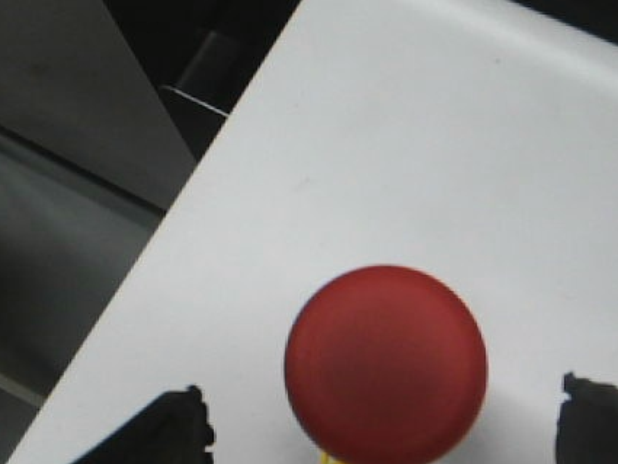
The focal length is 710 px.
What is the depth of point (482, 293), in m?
0.213
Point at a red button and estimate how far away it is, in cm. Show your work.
Position in the image: (384, 351)
Endpoints: (340, 278), (431, 460)
Span in pixels = √((431 - 340)² + (460 - 278)²) = 203 px
Physical span ≈ 3.8 cm
Distance from the camera = focal length × physical span / span in pixels = 710 × 3.8 / 203 = 13.3 cm
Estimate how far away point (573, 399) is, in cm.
11.9
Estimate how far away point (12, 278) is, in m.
0.965
